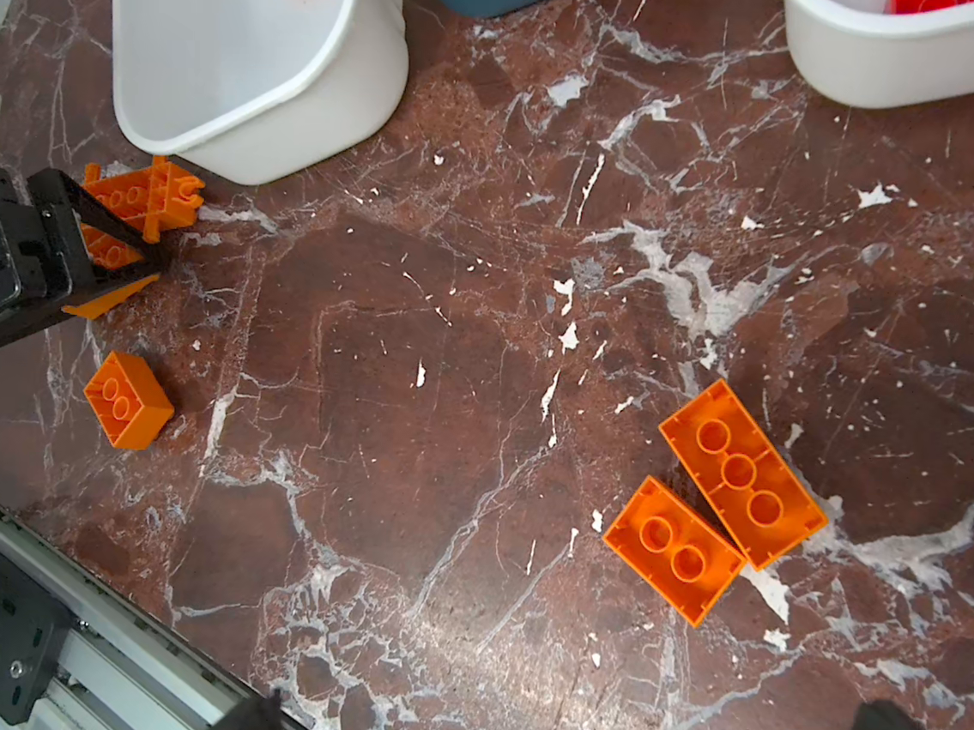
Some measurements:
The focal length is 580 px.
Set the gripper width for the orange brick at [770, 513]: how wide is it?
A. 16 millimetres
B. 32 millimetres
B
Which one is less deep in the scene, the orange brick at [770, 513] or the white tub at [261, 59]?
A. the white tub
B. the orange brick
B
